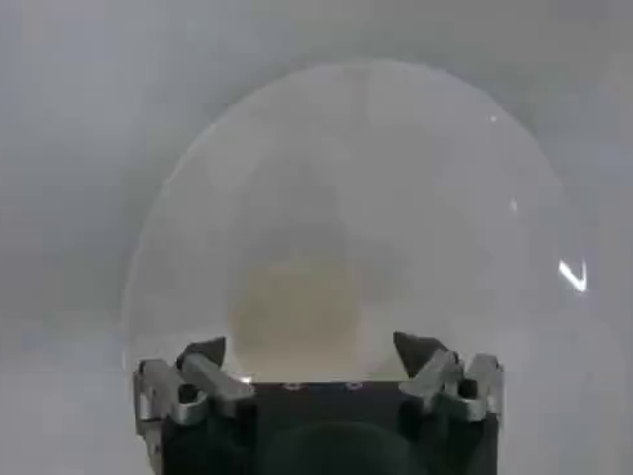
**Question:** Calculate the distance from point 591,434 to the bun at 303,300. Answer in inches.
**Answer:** 10

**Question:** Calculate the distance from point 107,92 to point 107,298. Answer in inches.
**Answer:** 5

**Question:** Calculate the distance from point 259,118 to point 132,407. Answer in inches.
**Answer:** 7

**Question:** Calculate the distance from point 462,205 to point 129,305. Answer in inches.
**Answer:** 9

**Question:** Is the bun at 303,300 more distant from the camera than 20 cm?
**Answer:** yes

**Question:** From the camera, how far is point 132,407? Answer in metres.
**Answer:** 0.23

